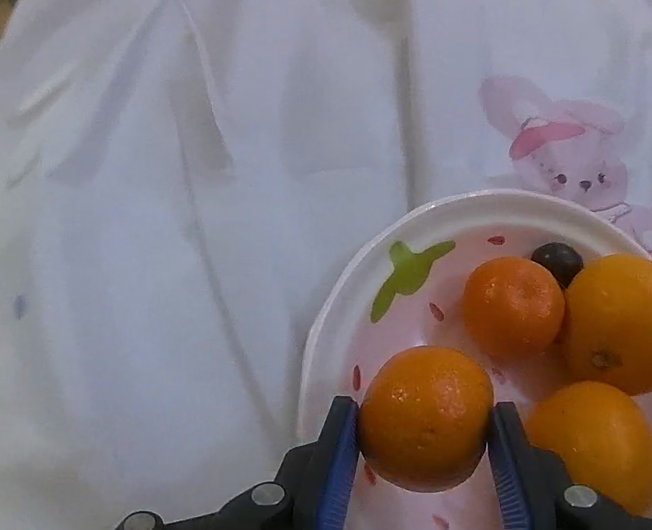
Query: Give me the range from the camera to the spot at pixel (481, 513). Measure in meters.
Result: roughly 0.151 m
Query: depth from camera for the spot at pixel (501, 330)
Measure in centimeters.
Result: roughly 15.8 cm
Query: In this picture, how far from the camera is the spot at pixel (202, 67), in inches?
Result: roughly 8.6 in
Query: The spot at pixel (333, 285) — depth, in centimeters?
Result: roughly 18.0 cm
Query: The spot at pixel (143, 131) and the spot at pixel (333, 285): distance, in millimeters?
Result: roughly 125 mm
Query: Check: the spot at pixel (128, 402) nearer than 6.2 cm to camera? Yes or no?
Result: no
